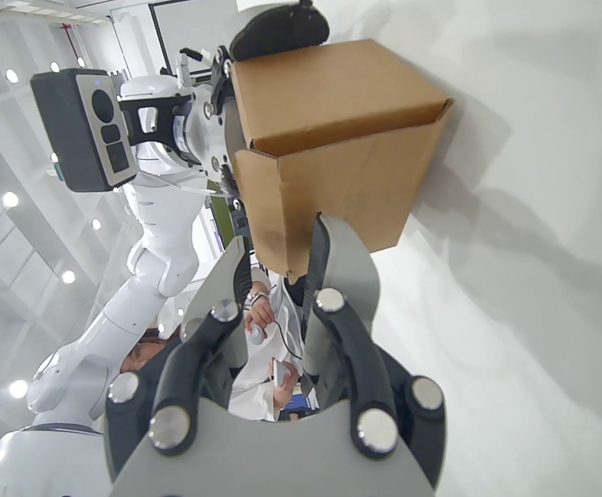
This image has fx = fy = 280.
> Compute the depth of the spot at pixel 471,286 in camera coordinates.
About 131 millimetres.
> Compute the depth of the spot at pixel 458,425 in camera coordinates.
About 182 millimetres.
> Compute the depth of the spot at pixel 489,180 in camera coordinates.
About 102 millimetres.
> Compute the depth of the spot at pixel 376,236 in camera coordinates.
About 153 millimetres.
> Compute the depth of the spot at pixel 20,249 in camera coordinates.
About 3653 millimetres.
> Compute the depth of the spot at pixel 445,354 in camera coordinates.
About 172 millimetres.
